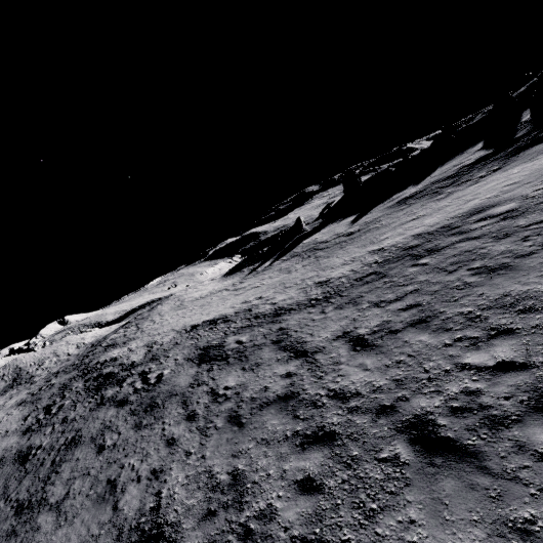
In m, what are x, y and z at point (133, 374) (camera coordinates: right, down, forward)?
(-7.51, 5.73, 18.34)

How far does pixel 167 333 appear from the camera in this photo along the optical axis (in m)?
24.1

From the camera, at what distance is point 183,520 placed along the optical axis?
265 inches

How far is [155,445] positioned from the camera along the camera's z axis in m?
10.3

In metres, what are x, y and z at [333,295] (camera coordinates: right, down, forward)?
(2.82, 1.13, 14.51)

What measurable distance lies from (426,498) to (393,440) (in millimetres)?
1212

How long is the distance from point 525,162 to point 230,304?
2037cm

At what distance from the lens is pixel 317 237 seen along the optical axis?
37262 mm

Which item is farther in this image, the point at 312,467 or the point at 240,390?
the point at 240,390

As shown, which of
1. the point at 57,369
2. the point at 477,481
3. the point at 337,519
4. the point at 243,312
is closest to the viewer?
the point at 477,481

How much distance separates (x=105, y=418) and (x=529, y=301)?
52.6 feet

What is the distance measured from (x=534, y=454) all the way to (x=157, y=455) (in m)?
9.38

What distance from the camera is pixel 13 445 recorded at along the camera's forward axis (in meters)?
16.9

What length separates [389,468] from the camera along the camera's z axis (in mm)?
5025

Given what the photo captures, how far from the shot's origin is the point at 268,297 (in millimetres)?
20404

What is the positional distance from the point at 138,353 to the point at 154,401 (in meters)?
9.27

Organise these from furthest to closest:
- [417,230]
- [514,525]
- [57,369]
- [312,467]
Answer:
[57,369], [417,230], [312,467], [514,525]

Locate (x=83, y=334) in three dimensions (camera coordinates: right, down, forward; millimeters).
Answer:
(-28280, 9759, 51297)

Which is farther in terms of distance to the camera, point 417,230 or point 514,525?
point 417,230

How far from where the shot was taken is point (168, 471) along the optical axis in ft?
28.3

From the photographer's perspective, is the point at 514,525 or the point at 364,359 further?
the point at 364,359

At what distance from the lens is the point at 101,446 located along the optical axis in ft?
40.3

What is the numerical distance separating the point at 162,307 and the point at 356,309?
2773cm
